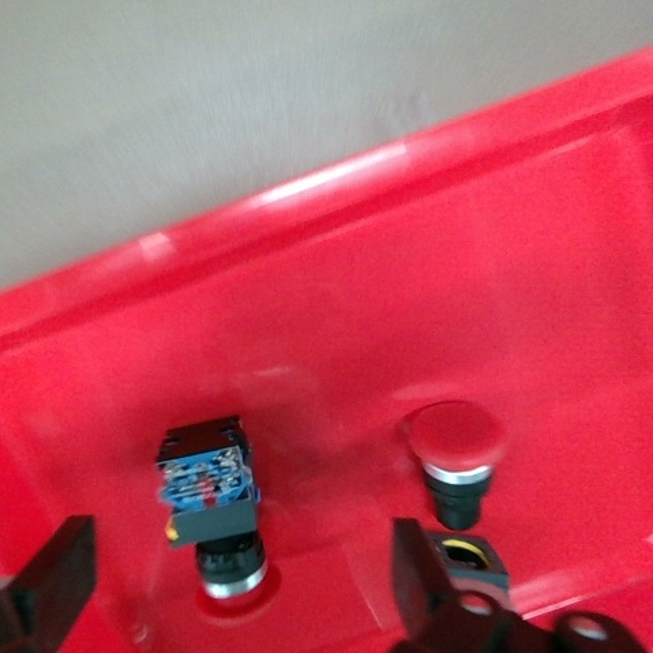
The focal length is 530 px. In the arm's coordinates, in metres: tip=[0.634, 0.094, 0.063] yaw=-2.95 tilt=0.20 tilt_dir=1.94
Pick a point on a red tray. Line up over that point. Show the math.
Red tray: at (509, 258)
Spot straight below the gripper: (247, 452)
Error right in the picture: about 0.111 m
Error up in the picture: about 0.071 m
Picture right, in the arm's axes = (cos(yaw), sin(yaw)) = (cos(-2.95), sin(-2.95)) = (-0.982, -0.190)
Picture up, in the arm's axes = (-sin(yaw), cos(yaw)) = (0.190, -0.982)
Move = error right * picture right + error up * picture up = 0.111 * (-0.982, -0.190) + 0.071 * (0.190, -0.982) = (-0.096, -0.091) m
New position = tip + move = (0.634, 0.094) + (-0.096, -0.091) = (0.538, 0.003) m
Distance to move = sqrt((-0.096)^2 + (-0.091)^2) = 0.132 m
Lined up already (within 0.02 m)? 0.132 >= 0.02, so no
